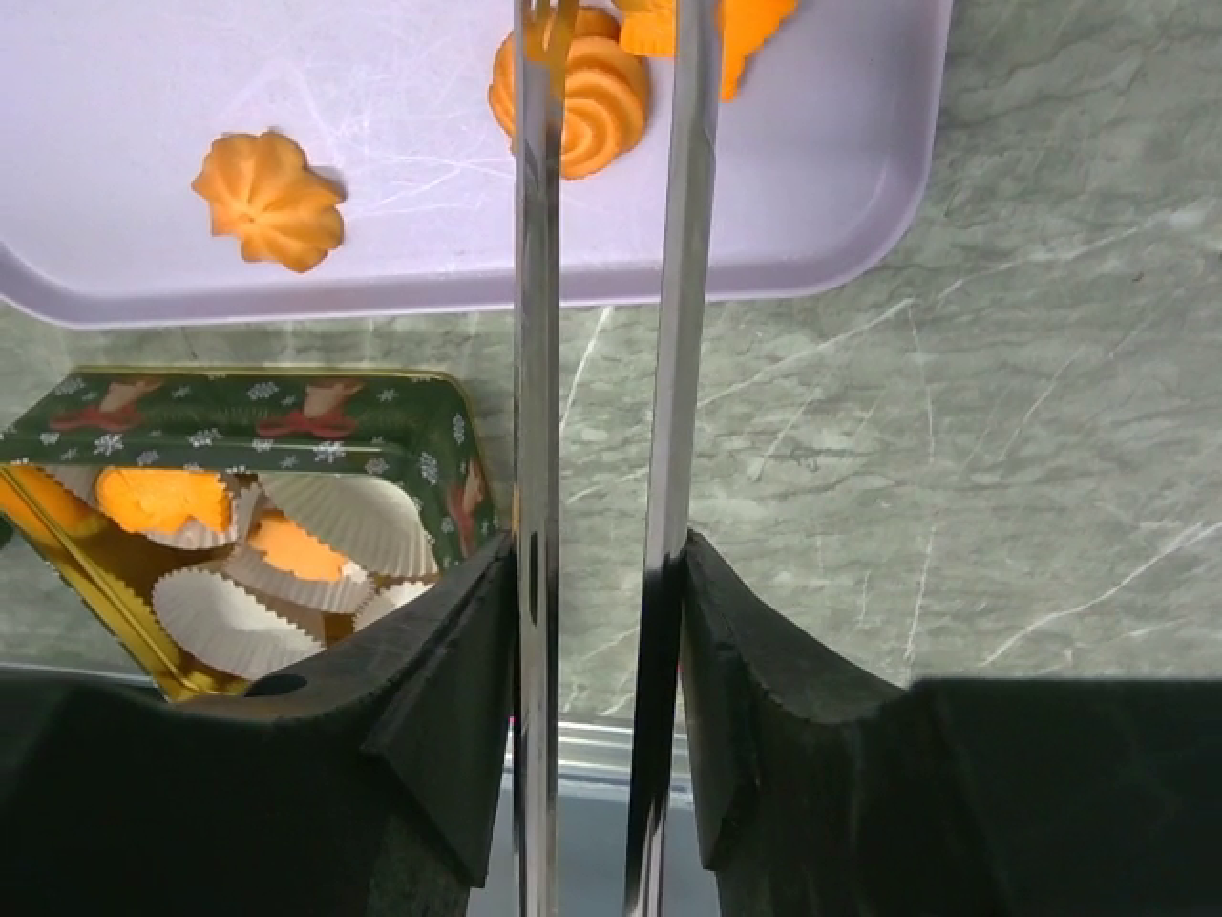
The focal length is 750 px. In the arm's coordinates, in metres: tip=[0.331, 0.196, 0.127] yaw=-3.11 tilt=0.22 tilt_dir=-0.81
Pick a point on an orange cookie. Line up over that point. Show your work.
Orange cookie: at (264, 199)
Spot straight below the gripper: (659, 303)
Error right in the picture ~ -0.116 m
Error up in the picture ~ 0.027 m
Picture right, in the arm's axes = (cos(yaw), sin(yaw)) = (cos(-3.11), sin(-3.11)) = (-1.000, -0.032)
Picture up, in the arm's axes = (-sin(yaw), cos(yaw)) = (0.032, -1.000)
Move = error right * picture right + error up * picture up = -0.116 * (-1.000, -0.032) + 0.027 * (0.032, -1.000) = (0.117, -0.023) m
New position = tip + move = (0.331, 0.196) + (0.117, -0.023) = (0.448, 0.173) m
Length of the move = sqrt(0.117**2 + (-0.023)**2) = 0.119 m
Lined up before the move (within 0.02 m)? 0.119 >= 0.02, so no
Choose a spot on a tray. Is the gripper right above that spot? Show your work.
Tray: at (375, 85)
Spot straight below the gripper: (659, 303)
Error right in the picture ~ -0.080 m
Error up in the picture ~ 0.056 m
Picture right, in the arm's axes = (cos(yaw), sin(yaw)) = (cos(-3.11), sin(-3.11)) = (-1.000, -0.032)
Picture up, in the arm's axes = (-sin(yaw), cos(yaw)) = (0.032, -1.000)
Move = error right * picture right + error up * picture up = -0.080 * (-1.000, -0.032) + 0.056 * (0.032, -1.000) = (0.082, -0.053) m
New position = tip + move = (0.331, 0.196) + (0.082, -0.053) = (0.413, 0.143) m
Length of the move = sqrt(0.082**2 + (-0.053)**2) = 0.098 m
Lined up (within 0.02 m)? 0.098 >= 0.02, so no
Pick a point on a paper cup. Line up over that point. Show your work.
Paper cup: at (363, 516)
Spot straight below the gripper: (659, 303)
Error right in the picture ~ -0.116 m
Error up in the picture ~ -0.105 m
Picture right, in the arm's axes = (cos(yaw), sin(yaw)) = (cos(-3.11), sin(-3.11)) = (-1.000, -0.032)
Picture up, in the arm's axes = (-sin(yaw), cos(yaw)) = (0.032, -1.000)
Move = error right * picture right + error up * picture up = -0.116 * (-1.000, -0.032) + (-0.105) * (0.032, -1.000) = (0.113, 0.109) m
New position = tip + move = (0.331, 0.196) + (0.113, 0.109) = (0.444, 0.305) m
Length of the move = sqrt(0.113**2 + 0.109**2) = 0.157 m
Lined up before the move (within 0.02 m)? 0.157 >= 0.02, so no
